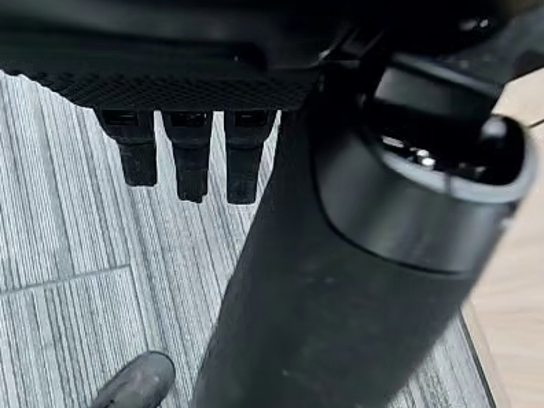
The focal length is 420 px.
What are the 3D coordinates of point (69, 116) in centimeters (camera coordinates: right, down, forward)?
(-28.9, -12.5, 56.4)

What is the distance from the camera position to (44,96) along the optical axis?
21.96 inches

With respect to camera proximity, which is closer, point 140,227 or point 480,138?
point 480,138

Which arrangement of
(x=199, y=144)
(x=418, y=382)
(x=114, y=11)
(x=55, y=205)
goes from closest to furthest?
(x=114, y=11) → (x=199, y=144) → (x=55, y=205) → (x=418, y=382)

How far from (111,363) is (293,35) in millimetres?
562

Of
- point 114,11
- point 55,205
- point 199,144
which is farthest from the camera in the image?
point 55,205

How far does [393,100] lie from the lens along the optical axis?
5.6cm

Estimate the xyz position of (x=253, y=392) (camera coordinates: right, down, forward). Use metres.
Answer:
(-0.003, 0.033, 0.075)

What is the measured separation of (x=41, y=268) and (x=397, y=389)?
547 mm

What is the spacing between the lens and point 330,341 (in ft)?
0.204

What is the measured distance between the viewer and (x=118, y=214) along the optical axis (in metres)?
0.562

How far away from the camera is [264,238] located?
6.7cm

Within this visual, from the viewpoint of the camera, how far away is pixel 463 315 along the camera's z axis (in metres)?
0.729

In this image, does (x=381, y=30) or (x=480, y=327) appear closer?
(x=381, y=30)

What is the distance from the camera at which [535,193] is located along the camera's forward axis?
0.574m

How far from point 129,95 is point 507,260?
668 millimetres

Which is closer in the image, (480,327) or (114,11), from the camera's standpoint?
(114,11)

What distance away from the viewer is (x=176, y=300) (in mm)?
569

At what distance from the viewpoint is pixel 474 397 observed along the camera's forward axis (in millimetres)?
704

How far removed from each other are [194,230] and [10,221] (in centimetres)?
24.2

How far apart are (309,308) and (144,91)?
0.055 meters

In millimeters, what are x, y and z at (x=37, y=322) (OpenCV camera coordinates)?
(-292, 148, 501)

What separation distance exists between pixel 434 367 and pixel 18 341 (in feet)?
1.966
